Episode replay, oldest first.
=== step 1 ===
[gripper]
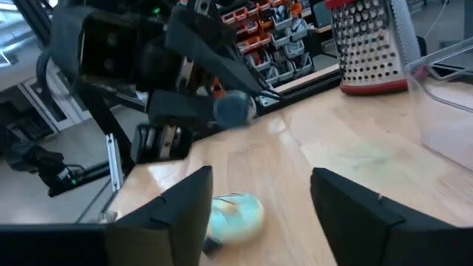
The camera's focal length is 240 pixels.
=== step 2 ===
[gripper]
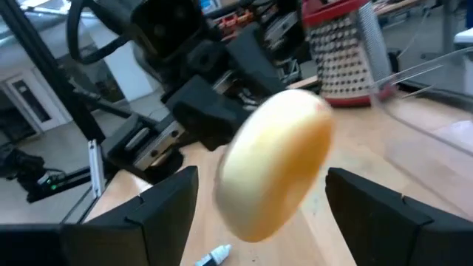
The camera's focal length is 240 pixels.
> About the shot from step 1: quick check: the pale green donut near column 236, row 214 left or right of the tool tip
left
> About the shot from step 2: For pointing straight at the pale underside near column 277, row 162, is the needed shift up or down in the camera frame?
up
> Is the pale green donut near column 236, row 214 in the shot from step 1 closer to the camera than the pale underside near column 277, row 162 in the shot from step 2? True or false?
False
